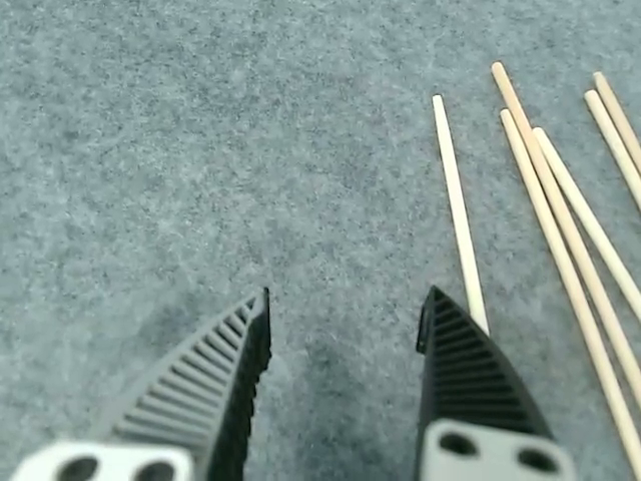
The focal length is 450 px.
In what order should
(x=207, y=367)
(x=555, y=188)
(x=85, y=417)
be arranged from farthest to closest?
(x=555, y=188) → (x=85, y=417) → (x=207, y=367)

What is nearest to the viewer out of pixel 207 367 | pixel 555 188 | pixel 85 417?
pixel 207 367

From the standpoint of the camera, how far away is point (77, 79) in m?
0.188

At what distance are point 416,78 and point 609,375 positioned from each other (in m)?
0.147

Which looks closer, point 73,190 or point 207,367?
point 207,367

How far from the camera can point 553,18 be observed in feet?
0.813

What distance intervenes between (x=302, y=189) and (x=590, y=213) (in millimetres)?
123

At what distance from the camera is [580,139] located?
0.218 metres

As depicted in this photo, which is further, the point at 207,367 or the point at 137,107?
the point at 137,107

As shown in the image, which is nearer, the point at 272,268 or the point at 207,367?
the point at 207,367

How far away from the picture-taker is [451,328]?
109 mm

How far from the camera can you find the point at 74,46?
195mm

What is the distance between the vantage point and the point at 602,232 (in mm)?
192

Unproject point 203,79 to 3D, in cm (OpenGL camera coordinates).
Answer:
(-4.7, 6.8, -19.7)

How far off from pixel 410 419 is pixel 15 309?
13.4 cm

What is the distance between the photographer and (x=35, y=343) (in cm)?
14.6

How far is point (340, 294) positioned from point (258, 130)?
7.7 cm

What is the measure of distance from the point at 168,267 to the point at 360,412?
8.2cm

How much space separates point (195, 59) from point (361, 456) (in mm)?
171

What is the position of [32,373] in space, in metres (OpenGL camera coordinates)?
(-0.087, -0.042, -0.142)

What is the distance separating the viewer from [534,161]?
205 mm

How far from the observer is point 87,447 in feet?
0.237

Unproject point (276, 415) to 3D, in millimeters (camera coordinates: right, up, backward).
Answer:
(-11, -57, -147)
